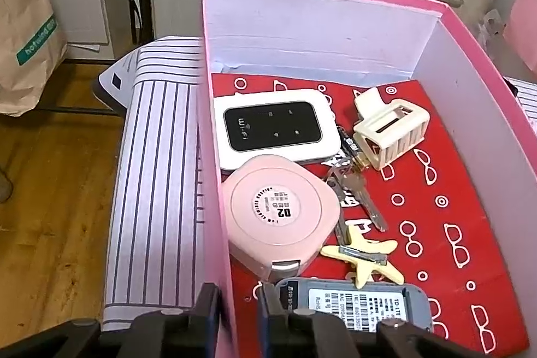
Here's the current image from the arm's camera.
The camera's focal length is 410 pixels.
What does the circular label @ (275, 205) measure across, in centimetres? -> 2.9 cm.
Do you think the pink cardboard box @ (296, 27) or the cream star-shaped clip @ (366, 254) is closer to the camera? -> The cream star-shaped clip.
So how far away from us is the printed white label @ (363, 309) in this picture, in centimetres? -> 22.8 cm.
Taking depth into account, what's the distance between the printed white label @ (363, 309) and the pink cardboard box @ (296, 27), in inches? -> 8.6 in.
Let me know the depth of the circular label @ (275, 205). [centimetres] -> 25.1 cm.
